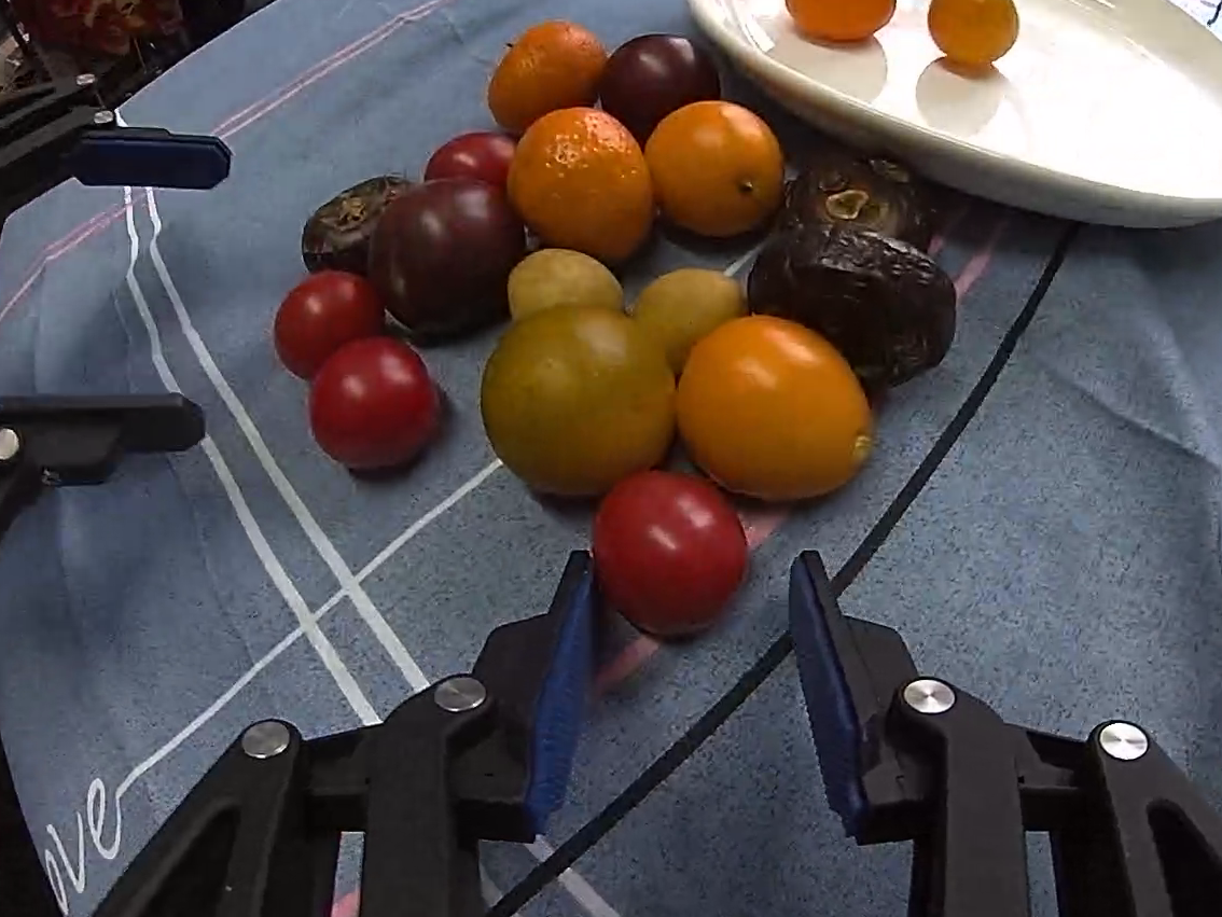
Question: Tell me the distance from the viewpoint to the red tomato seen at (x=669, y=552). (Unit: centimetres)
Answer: 11.0 centimetres

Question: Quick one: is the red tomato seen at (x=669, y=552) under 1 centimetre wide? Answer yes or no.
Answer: No

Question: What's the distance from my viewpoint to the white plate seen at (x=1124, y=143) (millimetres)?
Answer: 198 millimetres

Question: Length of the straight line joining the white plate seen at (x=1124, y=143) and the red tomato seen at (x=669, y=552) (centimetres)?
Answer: 22.4 centimetres

